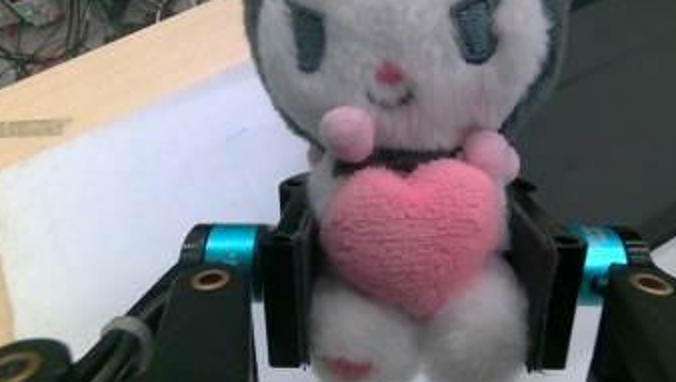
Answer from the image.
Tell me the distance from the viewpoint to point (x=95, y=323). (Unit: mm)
About 218 millimeters.
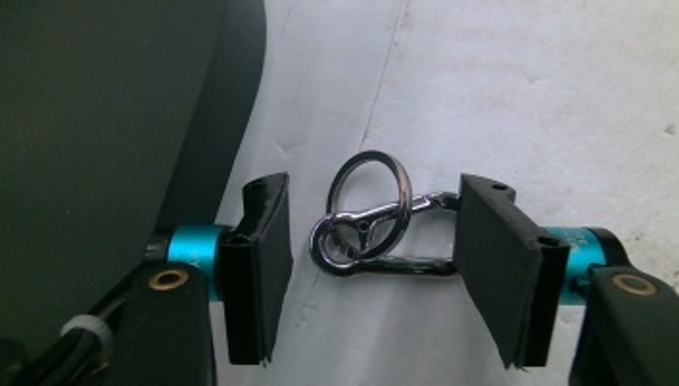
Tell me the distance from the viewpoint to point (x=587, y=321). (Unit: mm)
About 67 millimeters.
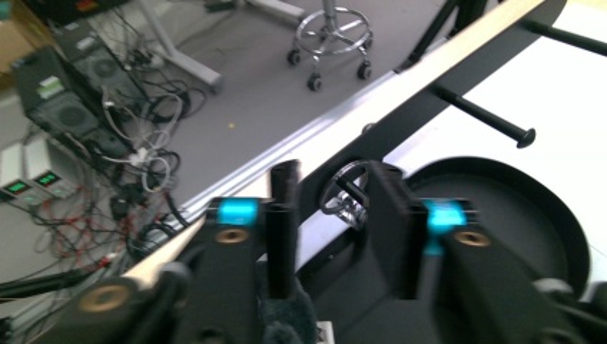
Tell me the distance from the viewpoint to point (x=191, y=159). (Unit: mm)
About 1265 millimeters.
